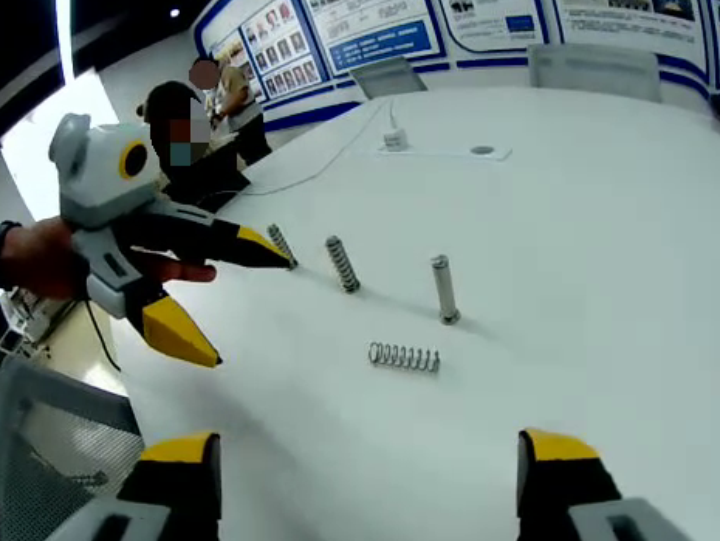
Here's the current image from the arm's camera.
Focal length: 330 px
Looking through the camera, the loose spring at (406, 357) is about 23 centimeters away.
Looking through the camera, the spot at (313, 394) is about 23 centimeters away.
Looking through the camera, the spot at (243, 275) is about 41 centimeters away.
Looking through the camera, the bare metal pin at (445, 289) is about 22 centimeters away.
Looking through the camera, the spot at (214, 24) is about 303 centimeters away.
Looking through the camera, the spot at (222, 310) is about 36 centimeters away.
